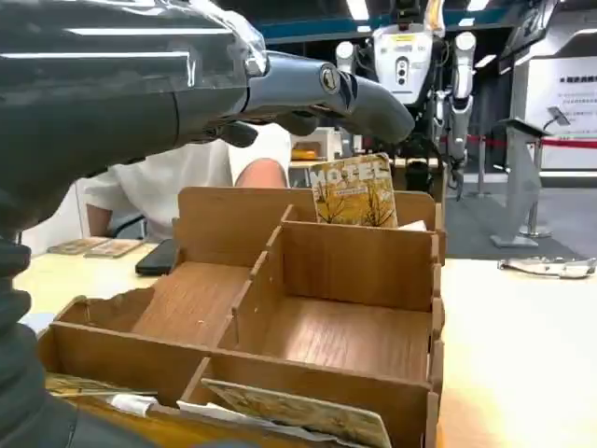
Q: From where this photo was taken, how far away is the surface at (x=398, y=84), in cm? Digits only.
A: 196.6
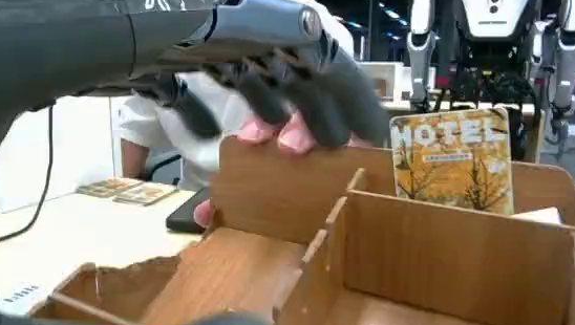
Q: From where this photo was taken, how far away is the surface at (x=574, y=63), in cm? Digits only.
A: 182.2
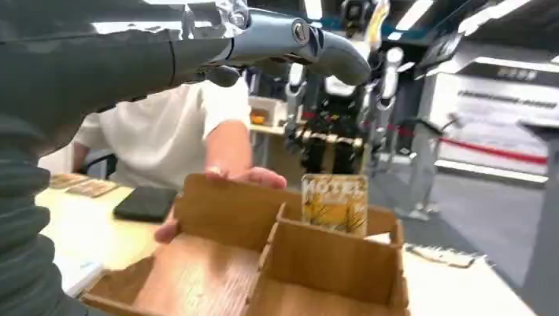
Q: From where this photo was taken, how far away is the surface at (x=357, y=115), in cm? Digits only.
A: 226.5
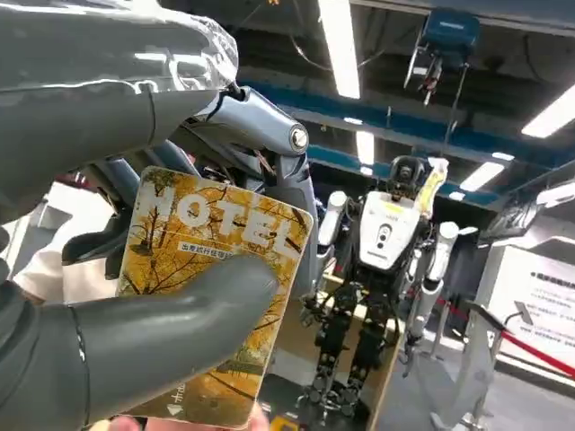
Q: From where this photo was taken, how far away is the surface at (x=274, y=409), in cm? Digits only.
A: 236.8
